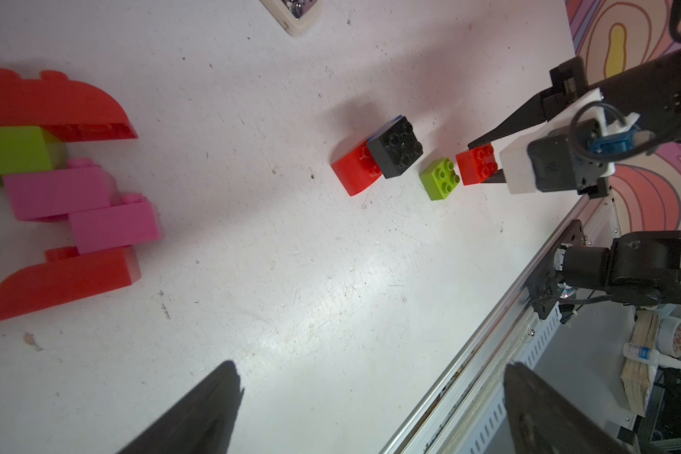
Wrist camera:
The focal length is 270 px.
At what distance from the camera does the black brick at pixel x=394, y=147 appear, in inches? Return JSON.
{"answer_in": 8.0}
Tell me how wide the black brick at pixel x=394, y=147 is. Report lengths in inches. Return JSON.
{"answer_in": 1.5}
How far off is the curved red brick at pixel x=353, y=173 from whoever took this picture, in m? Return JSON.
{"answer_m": 0.228}
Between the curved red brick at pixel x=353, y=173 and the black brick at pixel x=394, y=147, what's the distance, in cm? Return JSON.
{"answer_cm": 4.3}
